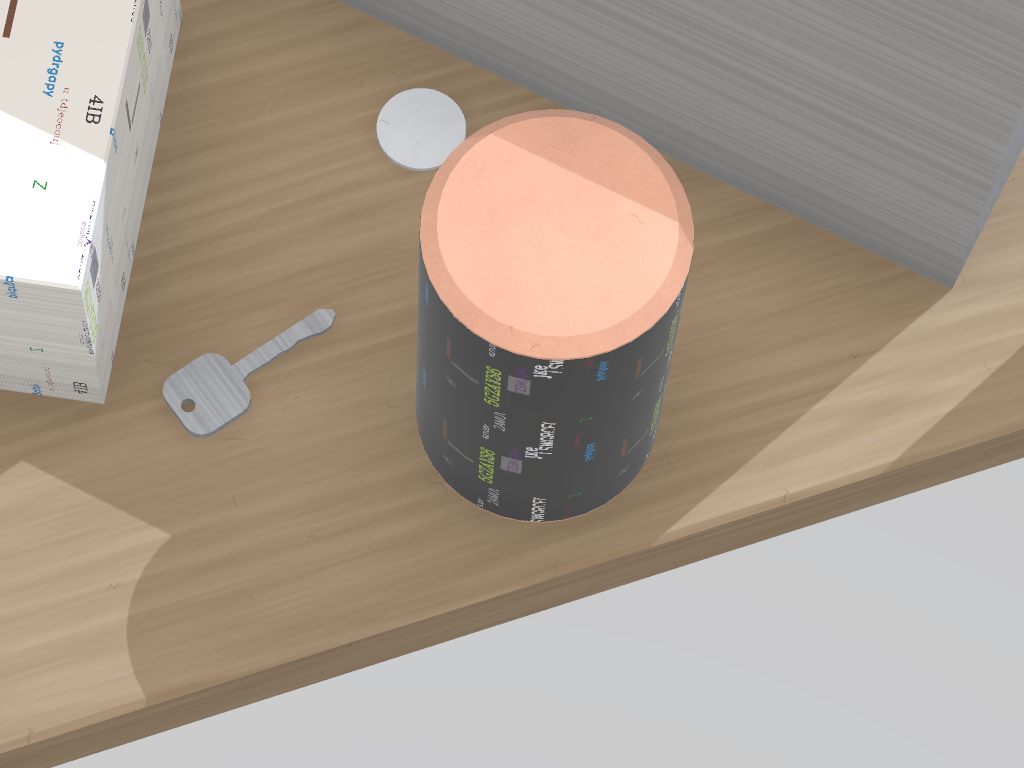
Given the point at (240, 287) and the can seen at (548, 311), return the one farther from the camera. the point at (240, 287)
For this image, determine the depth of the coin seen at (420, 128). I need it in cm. roughly 94.8 centimetres
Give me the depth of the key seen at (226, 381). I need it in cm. roughly 91.6 centimetres
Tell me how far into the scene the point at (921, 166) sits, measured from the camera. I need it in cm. roughly 88.5 centimetres
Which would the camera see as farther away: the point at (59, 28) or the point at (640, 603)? the point at (640, 603)
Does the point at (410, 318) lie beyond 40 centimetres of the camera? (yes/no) yes
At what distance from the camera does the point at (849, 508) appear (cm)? roughly 93.7 centimetres
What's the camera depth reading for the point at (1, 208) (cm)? roughly 85.1 centimetres
